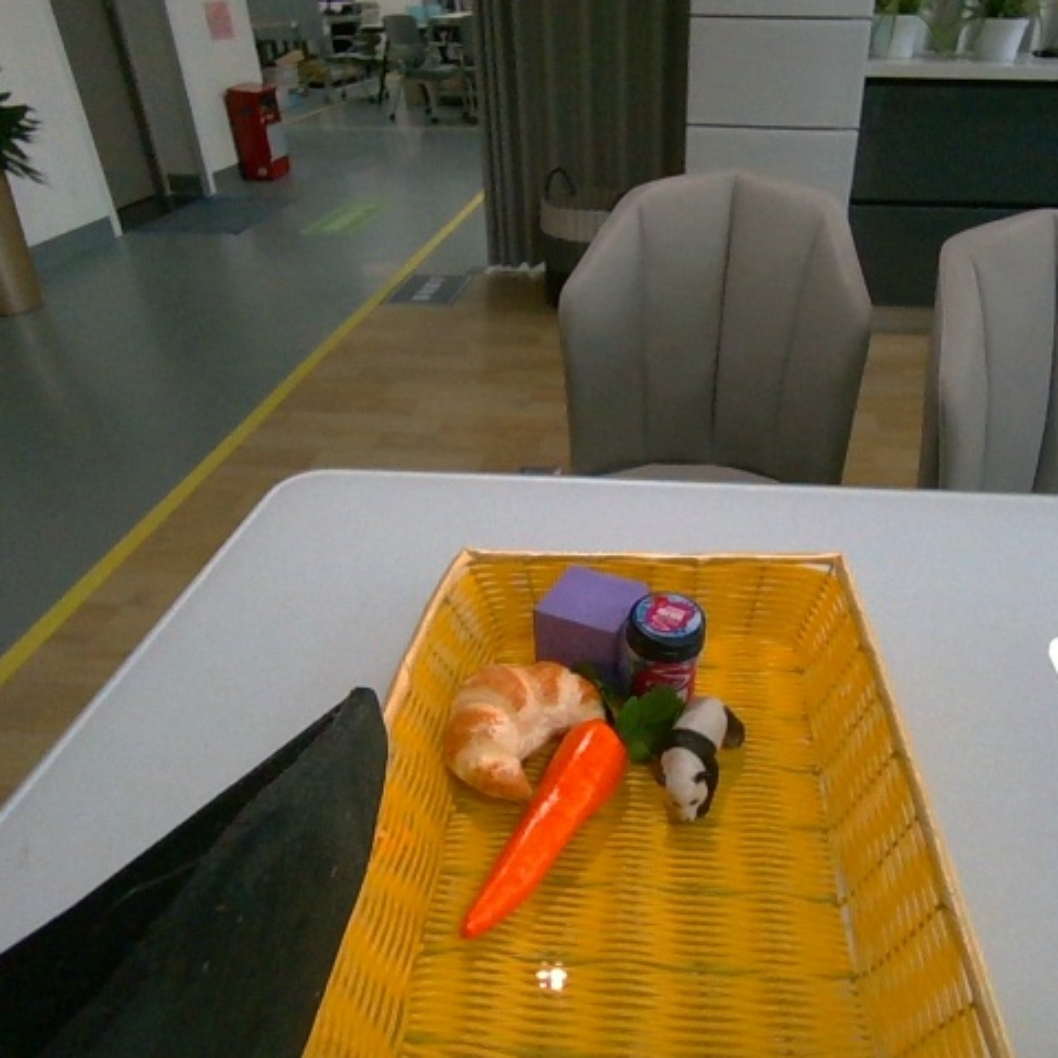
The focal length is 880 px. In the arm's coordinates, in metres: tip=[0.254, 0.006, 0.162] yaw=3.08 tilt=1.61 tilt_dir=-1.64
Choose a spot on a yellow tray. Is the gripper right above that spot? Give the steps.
Yellow tray: pixel (827, 880)
Where the gripper would land: below the picture
Error right in the picture ≈ 0.098 m
Error up in the picture ≈ 0.251 m
Picture right, in the arm's axes = (cos(yaw), sin(yaw)) = (cos(3.08), sin(3.08)) = (-0.998, 0.062)
Picture up, in the arm's axes = (-sin(yaw), cos(yaw)) = (-0.062, -0.998)
Move = error right × picture right + error up × picture up = 0.098 × (-0.998, 0.062) + 0.251 × (-0.062, -0.998) = (-0.113, -0.244) m
Target = tip + move = (0.254, 0.006) + (-0.113, -0.244) = (0.141, -0.238) m
Distance to move = √((-0.113)² + (-0.244)²) = 0.269 m
Lined up (within 0.02 m)? 0.269 ≥ 0.02, so no
